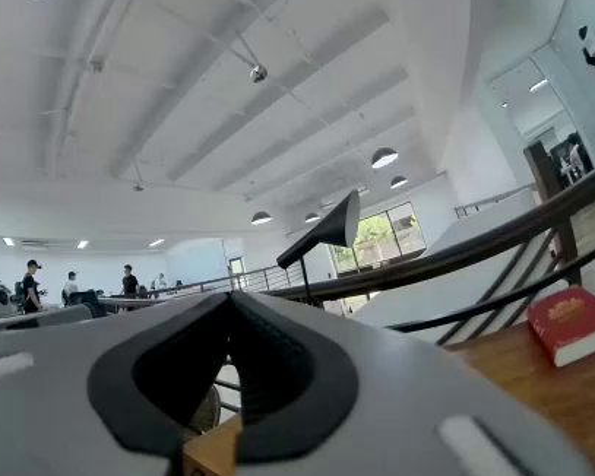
> The spot at (183, 89) — depth? Reply in plain English.
The spot at (183, 89) has a depth from the camera of 2.26 m.
> How much distance lies between the spot at (127, 116) and the spot at (323, 78), point to point? Reply in plain English.
Taking depth into account, the spot at (127, 116) and the spot at (323, 78) are 3.38 m apart.
> Please report the distance between the lens and the spot at (323, 78). Reply in plain English.
The distance from the camera to the spot at (323, 78) is 3.24 m.
